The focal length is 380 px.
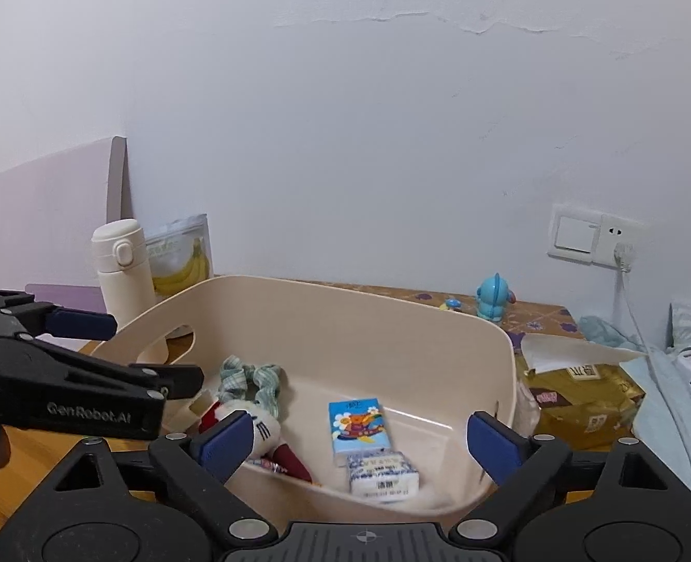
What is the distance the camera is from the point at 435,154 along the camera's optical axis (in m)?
0.559

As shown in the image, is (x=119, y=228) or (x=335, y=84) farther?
(x=335, y=84)

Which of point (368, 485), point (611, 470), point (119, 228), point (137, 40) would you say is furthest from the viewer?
point (137, 40)

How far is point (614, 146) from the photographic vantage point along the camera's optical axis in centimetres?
48.4

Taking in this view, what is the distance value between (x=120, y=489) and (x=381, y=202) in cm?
57.6

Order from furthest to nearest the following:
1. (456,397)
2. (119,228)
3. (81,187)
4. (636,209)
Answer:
1. (81,187)
2. (636,209)
3. (119,228)
4. (456,397)

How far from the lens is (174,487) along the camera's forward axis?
0.066 metres

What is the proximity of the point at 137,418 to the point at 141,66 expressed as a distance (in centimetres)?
71.5

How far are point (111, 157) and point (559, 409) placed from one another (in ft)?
2.569

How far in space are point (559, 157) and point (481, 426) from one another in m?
0.548

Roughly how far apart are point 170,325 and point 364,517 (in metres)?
0.260

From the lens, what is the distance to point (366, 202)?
0.607m

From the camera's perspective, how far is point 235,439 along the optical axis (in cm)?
11.3

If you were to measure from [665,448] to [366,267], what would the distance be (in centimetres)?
51.6

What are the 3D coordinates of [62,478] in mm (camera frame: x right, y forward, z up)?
(-64, 60, -41)

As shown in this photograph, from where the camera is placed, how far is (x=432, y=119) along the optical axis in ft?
1.771

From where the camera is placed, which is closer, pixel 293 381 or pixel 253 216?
pixel 293 381

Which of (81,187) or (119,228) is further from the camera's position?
(81,187)

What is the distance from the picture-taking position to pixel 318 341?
0.370 m

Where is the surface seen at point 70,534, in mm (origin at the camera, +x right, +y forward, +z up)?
(-47, 42, -40)

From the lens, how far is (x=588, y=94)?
0.465 m

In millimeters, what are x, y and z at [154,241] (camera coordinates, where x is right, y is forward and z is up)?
(-245, 455, 56)

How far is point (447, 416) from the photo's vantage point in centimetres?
33.2
